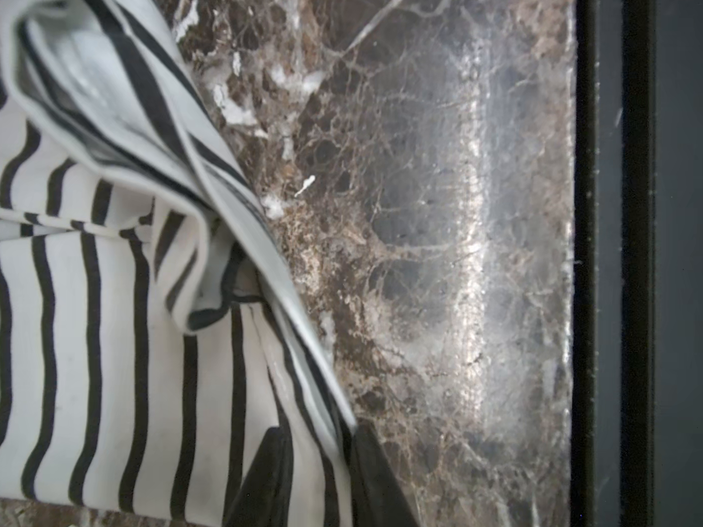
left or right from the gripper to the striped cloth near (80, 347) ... left
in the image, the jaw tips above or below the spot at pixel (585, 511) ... above
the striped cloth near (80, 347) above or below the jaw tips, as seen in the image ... above
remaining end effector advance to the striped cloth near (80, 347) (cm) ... 3.1
